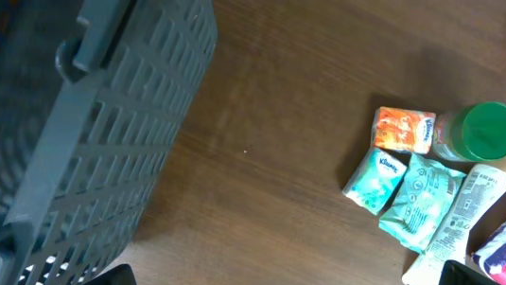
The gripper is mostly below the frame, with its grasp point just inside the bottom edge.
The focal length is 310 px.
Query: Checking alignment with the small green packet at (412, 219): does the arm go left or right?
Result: Right
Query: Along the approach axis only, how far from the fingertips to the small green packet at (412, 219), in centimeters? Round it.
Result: 25 cm
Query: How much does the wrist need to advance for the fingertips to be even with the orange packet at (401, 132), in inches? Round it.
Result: 12 in
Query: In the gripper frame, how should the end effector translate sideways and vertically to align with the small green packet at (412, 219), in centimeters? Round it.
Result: Right 15 cm, down 15 cm
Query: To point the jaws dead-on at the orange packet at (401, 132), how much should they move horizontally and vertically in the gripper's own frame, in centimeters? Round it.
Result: Right 14 cm, down 6 cm
